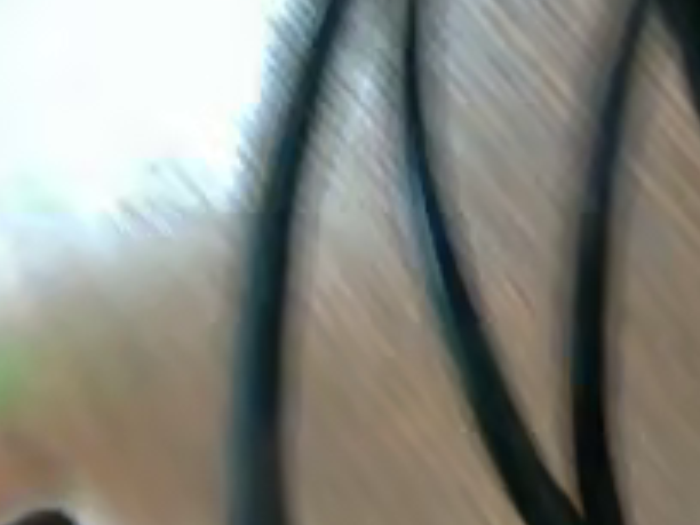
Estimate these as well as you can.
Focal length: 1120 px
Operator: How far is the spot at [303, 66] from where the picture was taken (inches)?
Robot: The estimated depth of the spot at [303, 66] from the camera is 7.5 in.
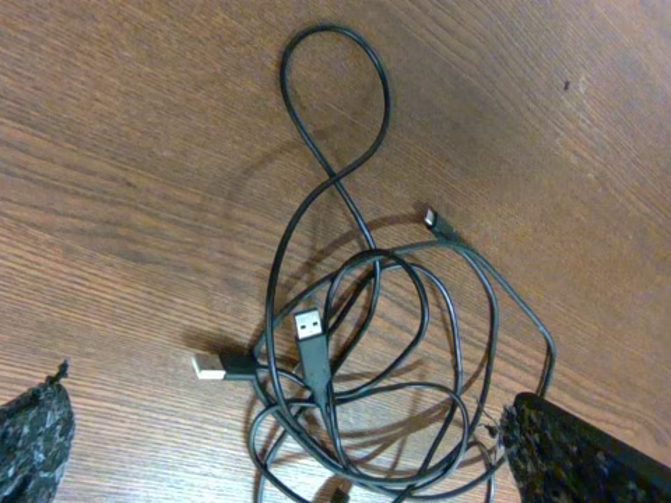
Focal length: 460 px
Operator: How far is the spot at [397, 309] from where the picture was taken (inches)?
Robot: The estimated depth of the spot at [397, 309] from the camera is 10.6 in.
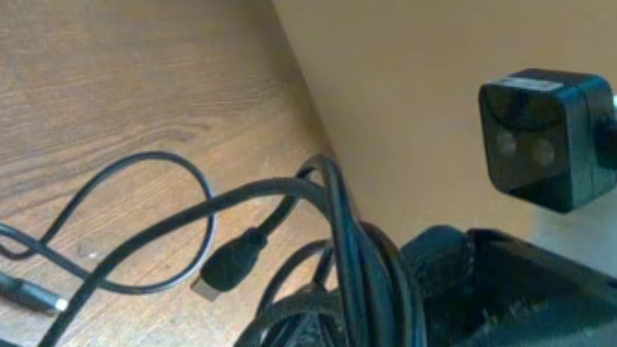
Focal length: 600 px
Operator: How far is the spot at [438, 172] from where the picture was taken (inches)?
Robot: The estimated depth of the spot at [438, 172] from the camera is 35.2 in.
